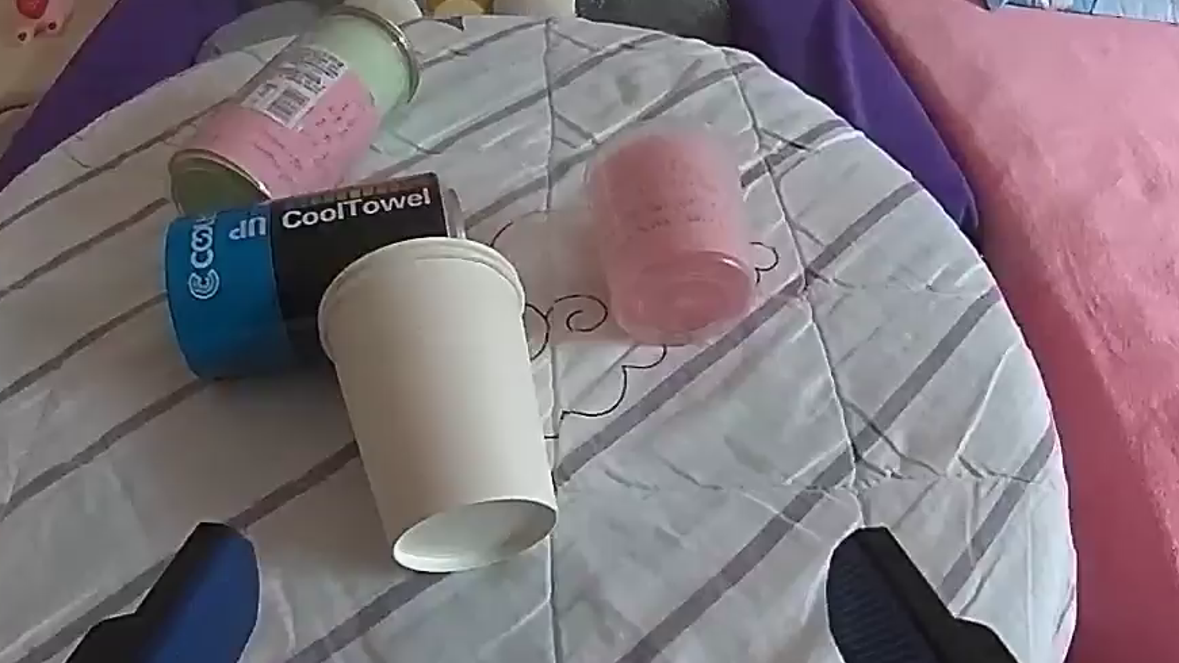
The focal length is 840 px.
Input: If a vertical line is drawn on the image halfway between the pink plastic cup near [670, 225] and the white paper cup near [421, 328], is the pink plastic cup near [670, 225] to its right or left?
Output: right
Input: Would 'it's to the right of the pink plastic cup near [670, 225]' be a correct hint for locating the white paper cup near [421, 328] in this photo?
Output: no
